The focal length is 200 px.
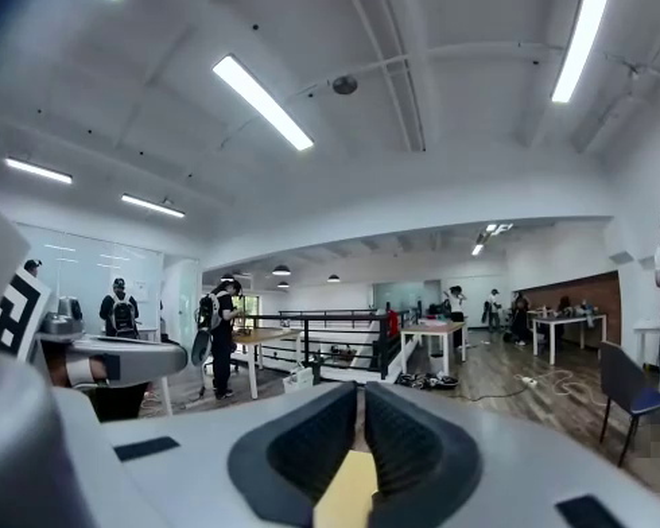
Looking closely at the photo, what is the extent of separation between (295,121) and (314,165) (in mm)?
1959

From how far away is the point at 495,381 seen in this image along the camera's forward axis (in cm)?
206.0

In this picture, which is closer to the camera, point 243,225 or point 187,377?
point 187,377

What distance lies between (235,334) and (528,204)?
4659mm

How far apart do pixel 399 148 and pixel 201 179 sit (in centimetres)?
419.5

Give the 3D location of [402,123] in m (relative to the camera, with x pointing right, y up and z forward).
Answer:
(0.939, 2.006, 2.443)

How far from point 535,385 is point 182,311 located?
7.749m

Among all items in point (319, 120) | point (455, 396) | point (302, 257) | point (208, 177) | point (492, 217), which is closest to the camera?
point (455, 396)

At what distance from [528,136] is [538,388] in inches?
144.09

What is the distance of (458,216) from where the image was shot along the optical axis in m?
2.477

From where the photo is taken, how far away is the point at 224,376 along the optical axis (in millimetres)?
2436

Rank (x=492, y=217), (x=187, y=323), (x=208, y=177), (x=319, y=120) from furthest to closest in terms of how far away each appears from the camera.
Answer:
(x=187, y=323)
(x=208, y=177)
(x=319, y=120)
(x=492, y=217)

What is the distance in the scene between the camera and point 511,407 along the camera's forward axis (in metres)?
1.342

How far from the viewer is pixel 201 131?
292.9cm

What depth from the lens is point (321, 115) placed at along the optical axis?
8.789 feet

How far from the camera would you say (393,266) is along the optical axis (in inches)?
242.12

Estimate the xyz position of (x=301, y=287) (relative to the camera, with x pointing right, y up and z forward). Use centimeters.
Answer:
(-91.4, -72.9, 634.0)

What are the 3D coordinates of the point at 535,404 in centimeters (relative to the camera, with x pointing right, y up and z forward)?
(219.4, -153.3, 121.1)

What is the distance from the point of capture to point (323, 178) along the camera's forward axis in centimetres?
377.8

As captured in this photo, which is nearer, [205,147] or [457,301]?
[205,147]

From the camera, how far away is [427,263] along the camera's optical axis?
570.1 cm

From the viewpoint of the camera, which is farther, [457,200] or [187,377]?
[187,377]

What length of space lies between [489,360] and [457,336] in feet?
3.915
